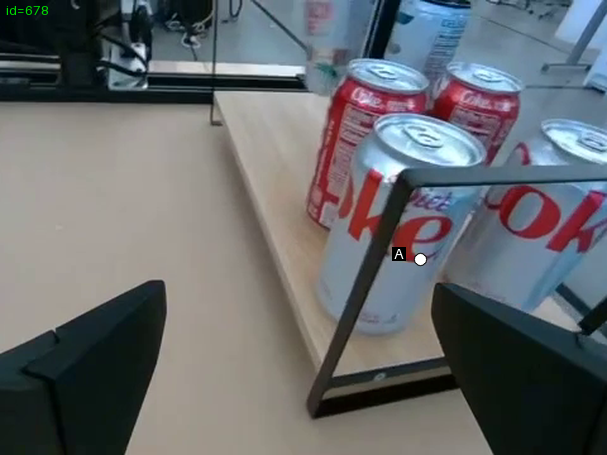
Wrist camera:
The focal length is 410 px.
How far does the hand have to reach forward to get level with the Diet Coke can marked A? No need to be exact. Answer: The Diet Coke can marked A is 4 inches ahead.
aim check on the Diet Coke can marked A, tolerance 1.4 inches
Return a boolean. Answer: False
